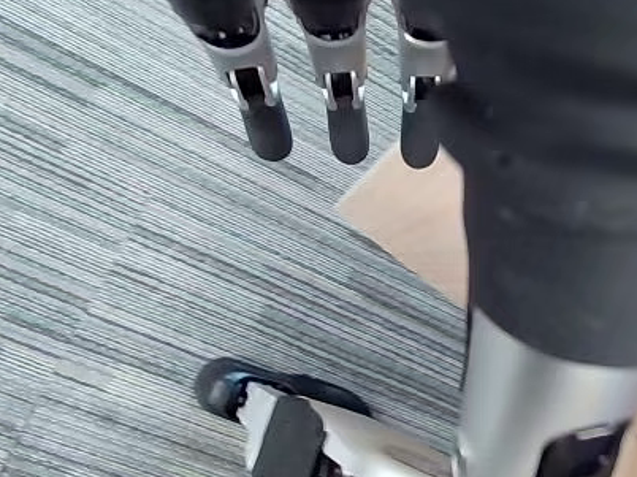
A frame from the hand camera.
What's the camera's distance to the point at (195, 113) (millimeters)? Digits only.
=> 536
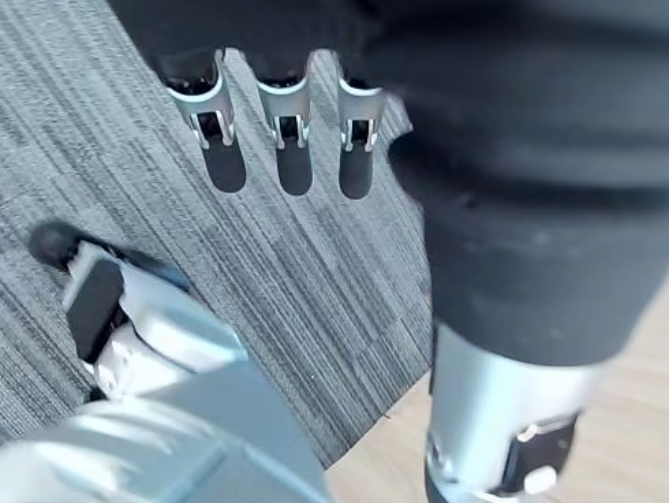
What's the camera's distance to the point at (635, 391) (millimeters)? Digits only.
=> 482
